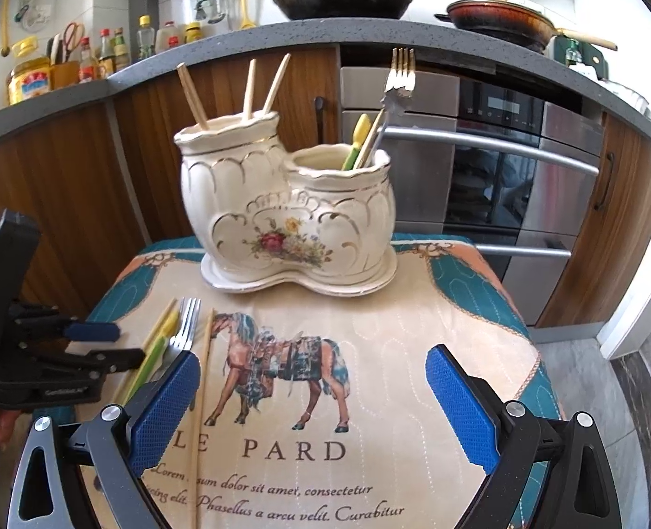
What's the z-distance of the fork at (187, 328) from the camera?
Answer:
22.0 centimeters.
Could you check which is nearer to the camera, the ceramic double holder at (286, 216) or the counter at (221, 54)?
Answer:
The ceramic double holder.
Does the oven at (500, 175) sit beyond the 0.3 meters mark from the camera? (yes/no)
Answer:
Yes.
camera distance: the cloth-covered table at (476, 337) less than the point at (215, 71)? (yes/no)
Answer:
Yes.
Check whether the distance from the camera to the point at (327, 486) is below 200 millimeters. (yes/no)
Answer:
Yes.
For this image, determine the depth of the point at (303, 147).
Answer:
46.8 centimeters.
